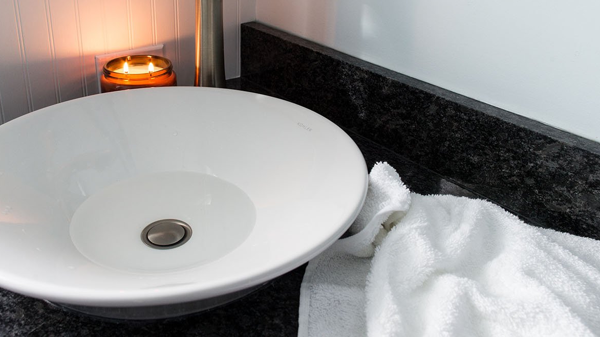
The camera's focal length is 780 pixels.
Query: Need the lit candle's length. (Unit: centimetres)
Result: 9.2
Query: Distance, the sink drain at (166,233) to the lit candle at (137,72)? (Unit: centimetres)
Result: 28.5
